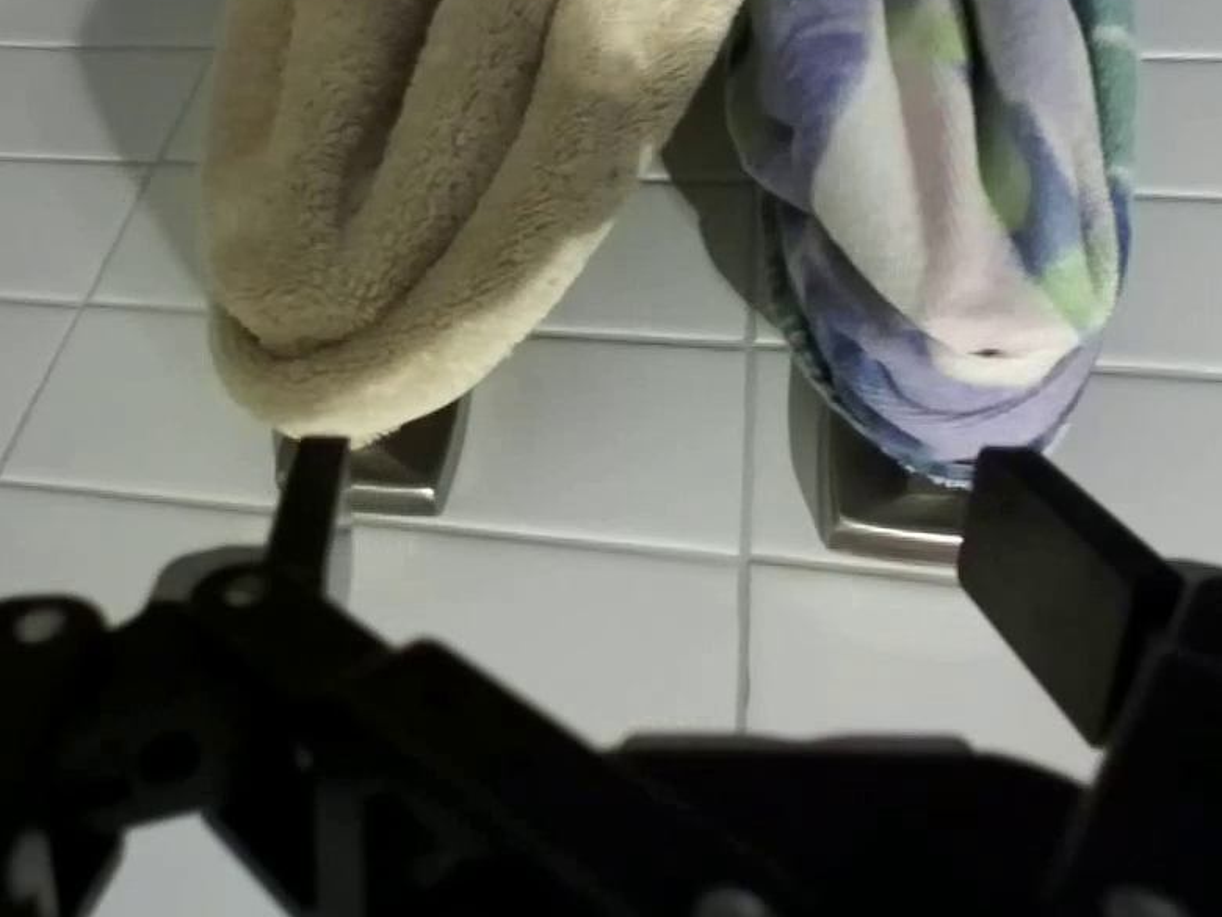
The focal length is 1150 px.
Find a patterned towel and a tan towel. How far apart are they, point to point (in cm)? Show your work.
Patterned towel: pixel (951, 85), depth ≈ 27.3 cm
Tan towel: pixel (451, 85), depth ≈ 27.7 cm
Difference across the image ≈ 11.9 cm
Depth difference = 27.7 − 27.3 = 0.4 cm
Distance = √(difference across the image² + depth difference²) = √(11.9² + 0.4²) = 11.9 cm
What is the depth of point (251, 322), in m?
0.278
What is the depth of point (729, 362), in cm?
35.3
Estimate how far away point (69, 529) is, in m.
0.346
